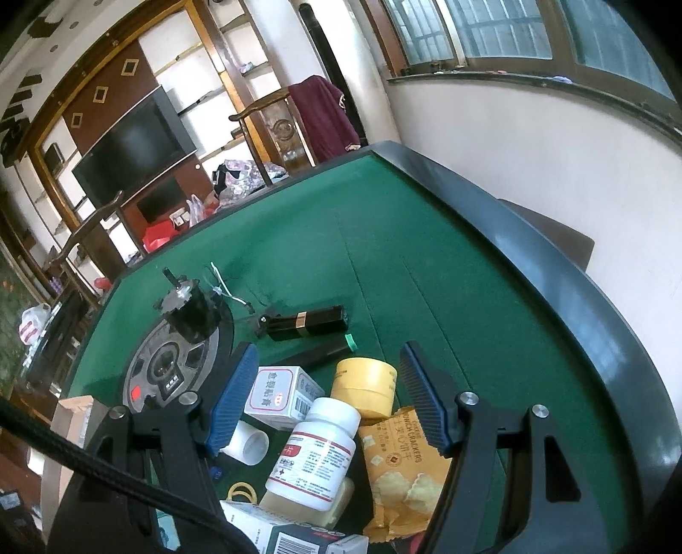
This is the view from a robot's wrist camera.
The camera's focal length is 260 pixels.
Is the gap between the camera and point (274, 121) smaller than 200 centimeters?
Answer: Yes.
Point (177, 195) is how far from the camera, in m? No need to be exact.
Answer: I'd estimate 1.93 meters.
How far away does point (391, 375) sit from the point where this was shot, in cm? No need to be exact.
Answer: Point (391, 375) sits about 15 centimeters away.
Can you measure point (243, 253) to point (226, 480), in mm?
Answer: It comes to 320 millimeters.
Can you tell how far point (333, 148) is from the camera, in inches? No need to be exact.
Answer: Its depth is about 40 inches.
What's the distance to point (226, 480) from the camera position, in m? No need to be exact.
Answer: The camera is 0.15 meters from point (226, 480).
